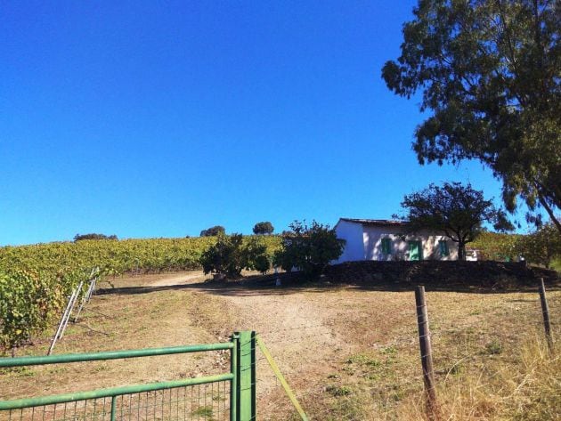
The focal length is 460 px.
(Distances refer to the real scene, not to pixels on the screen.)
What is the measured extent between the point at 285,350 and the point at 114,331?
18.0 ft

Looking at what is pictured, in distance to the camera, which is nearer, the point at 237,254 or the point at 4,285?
the point at 4,285

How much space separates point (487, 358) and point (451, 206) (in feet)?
75.2

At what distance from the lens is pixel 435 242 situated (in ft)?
113

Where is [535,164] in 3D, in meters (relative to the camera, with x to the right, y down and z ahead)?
(10.48, -1.90, 18.72)

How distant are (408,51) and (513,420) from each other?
923 inches

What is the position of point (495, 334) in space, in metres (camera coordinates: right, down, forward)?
(4.09, 2.36, 8.67)

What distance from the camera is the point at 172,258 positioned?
44875 mm

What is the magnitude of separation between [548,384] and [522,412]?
0.69 m

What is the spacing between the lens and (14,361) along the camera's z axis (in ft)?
8.53

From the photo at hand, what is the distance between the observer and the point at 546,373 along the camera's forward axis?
5074 millimetres

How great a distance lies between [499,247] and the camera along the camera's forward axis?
4144 centimetres

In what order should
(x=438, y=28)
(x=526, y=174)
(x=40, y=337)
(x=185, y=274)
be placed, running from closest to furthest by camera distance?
1. (x=40, y=337)
2. (x=526, y=174)
3. (x=438, y=28)
4. (x=185, y=274)

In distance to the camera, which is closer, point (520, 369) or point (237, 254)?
point (520, 369)

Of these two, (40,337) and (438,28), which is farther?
(438,28)

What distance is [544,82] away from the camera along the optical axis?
69.6 ft

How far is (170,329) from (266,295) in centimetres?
809

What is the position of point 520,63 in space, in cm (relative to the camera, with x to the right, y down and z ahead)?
(1111, -680, 2109)

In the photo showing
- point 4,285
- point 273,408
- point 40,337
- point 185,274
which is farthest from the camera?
point 185,274

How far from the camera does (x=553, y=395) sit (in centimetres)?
456

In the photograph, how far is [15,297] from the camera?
10.8m

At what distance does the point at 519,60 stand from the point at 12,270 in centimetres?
2224

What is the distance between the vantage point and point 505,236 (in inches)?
1678
